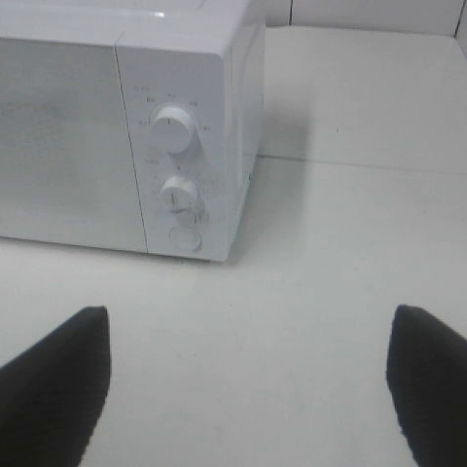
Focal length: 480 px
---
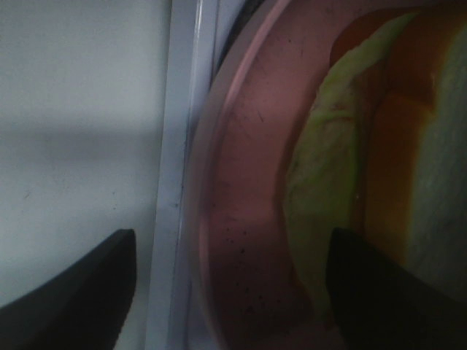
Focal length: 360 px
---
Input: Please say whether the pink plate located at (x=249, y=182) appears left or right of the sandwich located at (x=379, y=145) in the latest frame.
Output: Left.
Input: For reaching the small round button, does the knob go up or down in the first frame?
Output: Down.
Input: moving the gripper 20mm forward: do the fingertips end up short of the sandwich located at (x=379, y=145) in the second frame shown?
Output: Yep.
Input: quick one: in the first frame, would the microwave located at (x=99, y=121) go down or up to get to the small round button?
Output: Down.
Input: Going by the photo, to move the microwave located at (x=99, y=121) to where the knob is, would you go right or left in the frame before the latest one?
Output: Right.
